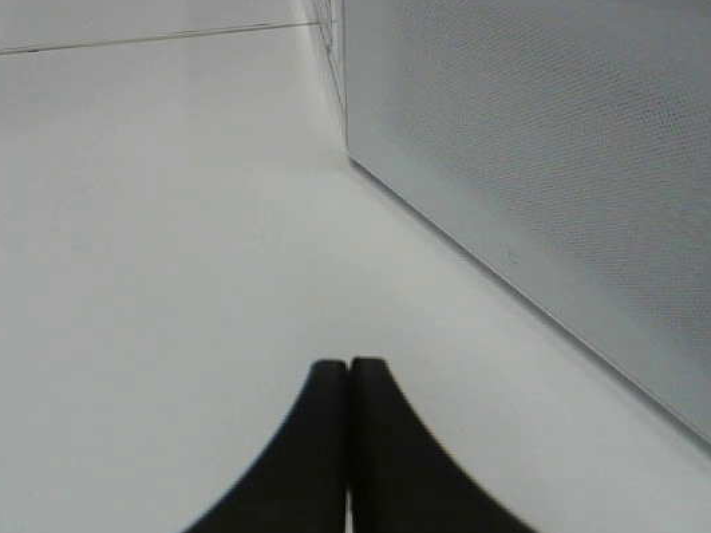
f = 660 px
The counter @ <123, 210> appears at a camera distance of 49.6 centimeters.
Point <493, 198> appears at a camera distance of 40.1 centimeters.
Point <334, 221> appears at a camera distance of 48.5 centimeters.
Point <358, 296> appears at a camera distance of 44.1 centimeters.
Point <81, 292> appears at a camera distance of 44.8 centimeters.
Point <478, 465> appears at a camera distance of 36.7 centimeters.
